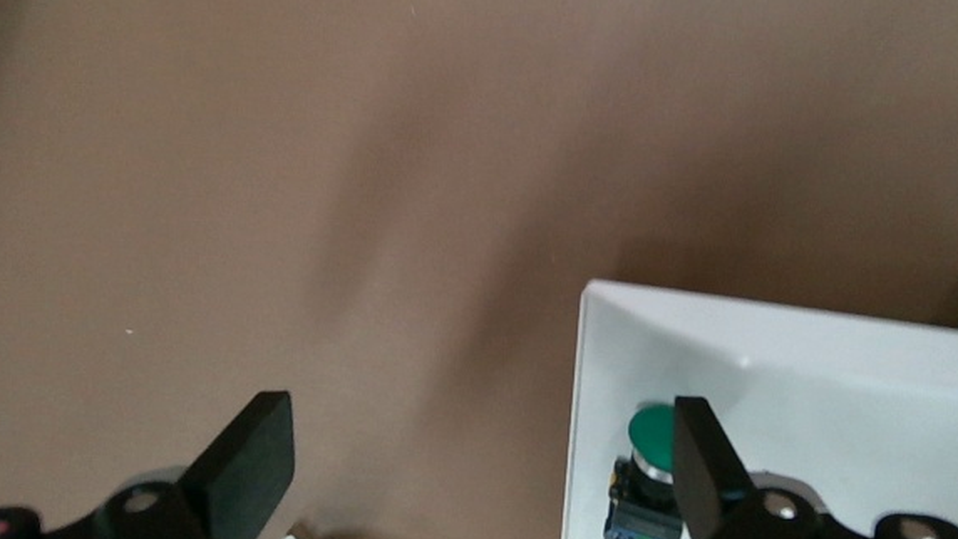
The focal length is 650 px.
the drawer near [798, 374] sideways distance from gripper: right by 13.0 cm
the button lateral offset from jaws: right by 6.6 cm
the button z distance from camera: 29.9 cm
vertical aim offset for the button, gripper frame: down by 7.8 cm
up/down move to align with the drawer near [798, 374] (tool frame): down by 4.1 cm
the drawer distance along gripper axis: 11.6 cm
